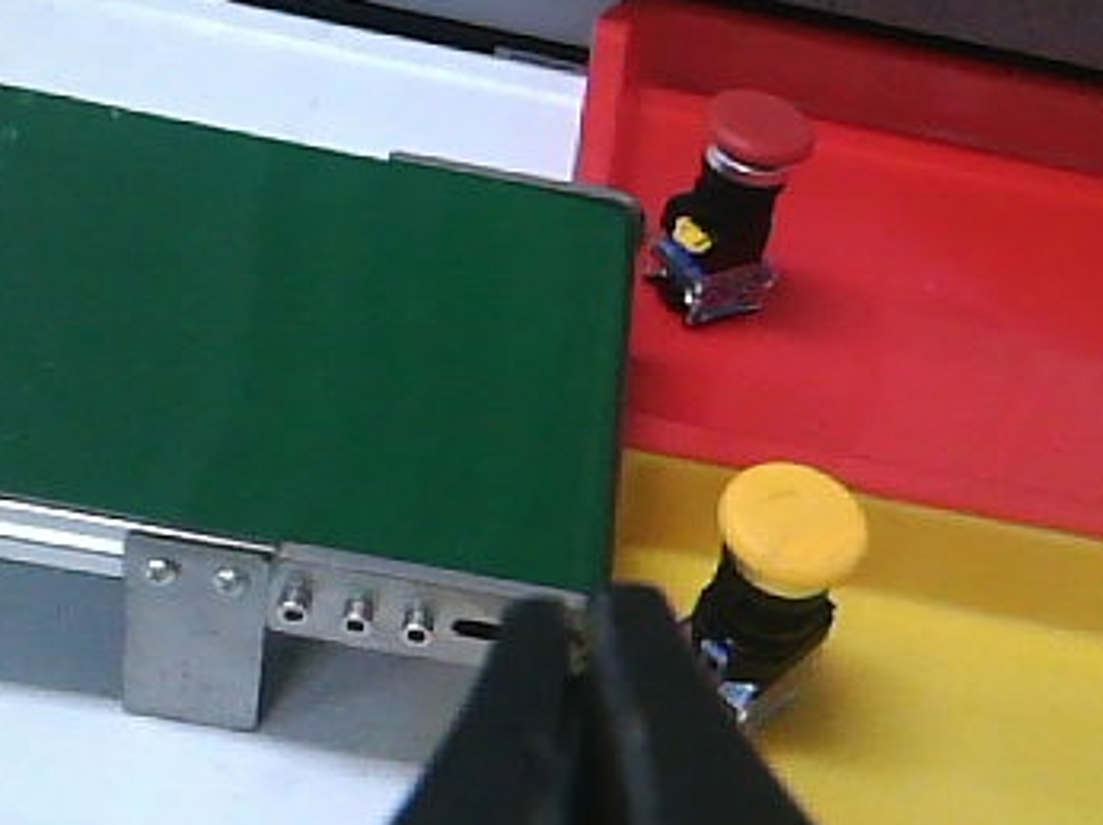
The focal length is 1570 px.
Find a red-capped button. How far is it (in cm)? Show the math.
Pixel: (763, 132)
Edges: (709, 129), (811, 129)
Size in pixels = 811 - 709 = 102 px
True size ≈ 3.4 cm
Distance = focal length × true size / size in pixels = 1570 × 3.4 / 102 = 52.3 cm
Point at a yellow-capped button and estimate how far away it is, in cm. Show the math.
Pixel: (792, 523)
Edges: (762, 465), (825, 591)
Size in pixels = √((825 - 762)² + (591 - 465)²) = 141 px
True size ≈ 3.5 cm
Distance = focal length × true size / size in pixels = 1570 × 3.5 / 141 = 39.0 cm
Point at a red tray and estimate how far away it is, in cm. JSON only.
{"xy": [1069, 307], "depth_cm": 58.7}
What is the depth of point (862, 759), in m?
0.42
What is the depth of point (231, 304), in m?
0.41
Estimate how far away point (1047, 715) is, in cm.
44.4
